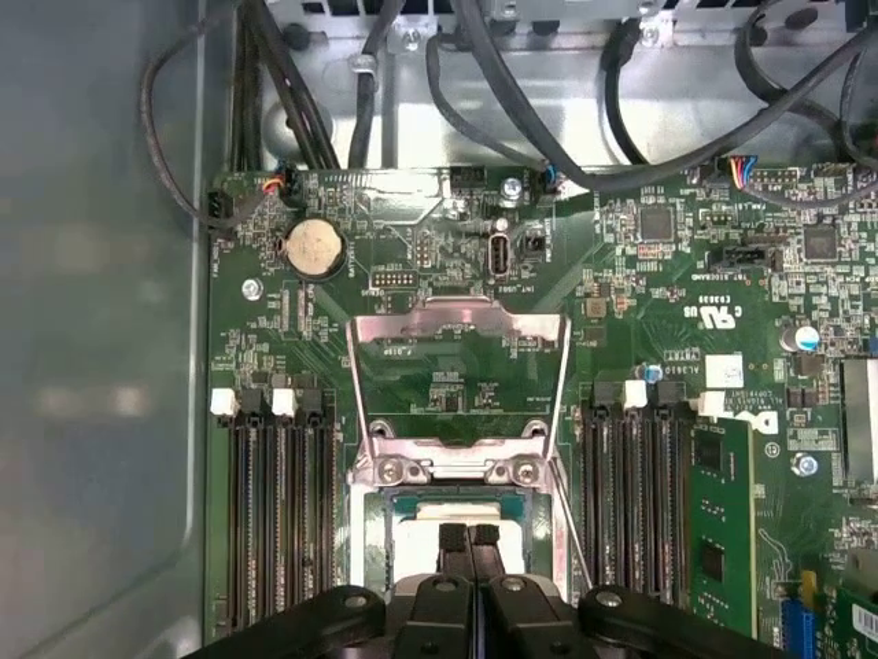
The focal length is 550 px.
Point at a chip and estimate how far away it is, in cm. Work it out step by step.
Position in the image: (656, 218)
Opposite edges: (639, 223), (674, 223)
Size in the image = 674 - 639 = 35 px
Real size ≈ 1.2 cm
Distance = focal length * real size / size in the image = 550 * 1.2 / 35 = 18.9 cm
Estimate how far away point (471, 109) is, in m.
0.213
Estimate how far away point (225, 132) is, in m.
0.213
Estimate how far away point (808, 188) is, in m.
0.194
